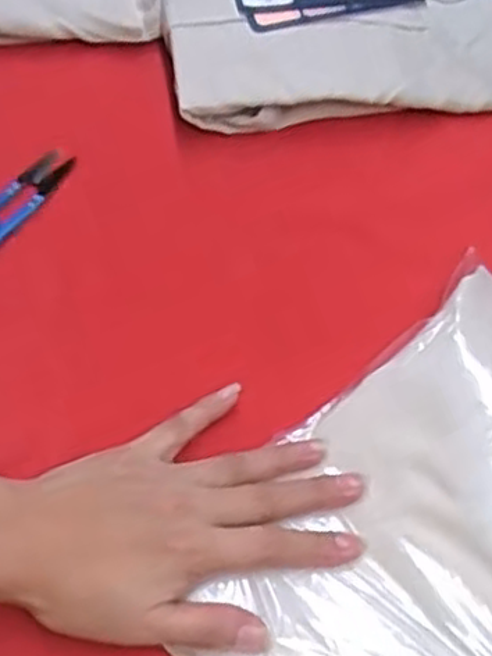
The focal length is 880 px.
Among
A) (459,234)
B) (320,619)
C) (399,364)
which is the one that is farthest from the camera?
(459,234)

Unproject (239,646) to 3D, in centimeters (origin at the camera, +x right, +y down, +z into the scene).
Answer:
(-0.3, 14.3, 39.2)

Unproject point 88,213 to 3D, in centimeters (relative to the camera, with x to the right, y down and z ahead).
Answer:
(-9.1, -6.6, 52.5)

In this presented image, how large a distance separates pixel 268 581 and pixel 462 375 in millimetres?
137

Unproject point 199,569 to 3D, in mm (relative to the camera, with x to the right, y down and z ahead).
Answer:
(-21, 110, 401)

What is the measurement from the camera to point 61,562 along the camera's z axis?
1.228ft

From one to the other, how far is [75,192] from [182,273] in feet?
0.268

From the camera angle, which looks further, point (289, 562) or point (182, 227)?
point (182, 227)

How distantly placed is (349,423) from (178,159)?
200 mm

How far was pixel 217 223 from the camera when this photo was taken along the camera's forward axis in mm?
525

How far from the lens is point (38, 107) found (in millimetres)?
556

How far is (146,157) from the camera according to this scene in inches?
21.06

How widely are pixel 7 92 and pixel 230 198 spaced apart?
0.509 ft

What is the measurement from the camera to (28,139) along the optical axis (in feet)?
1.794

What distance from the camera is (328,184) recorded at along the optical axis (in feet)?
1.747

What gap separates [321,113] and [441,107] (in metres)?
0.076

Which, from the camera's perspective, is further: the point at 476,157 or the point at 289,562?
the point at 476,157

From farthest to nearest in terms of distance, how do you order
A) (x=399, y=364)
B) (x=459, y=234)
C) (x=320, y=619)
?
(x=459, y=234) > (x=399, y=364) > (x=320, y=619)

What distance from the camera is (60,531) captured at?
0.382 meters

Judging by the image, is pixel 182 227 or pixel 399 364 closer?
pixel 399 364

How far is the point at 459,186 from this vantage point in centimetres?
53.0

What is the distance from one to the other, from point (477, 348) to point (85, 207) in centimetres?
24.0

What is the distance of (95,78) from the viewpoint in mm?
566
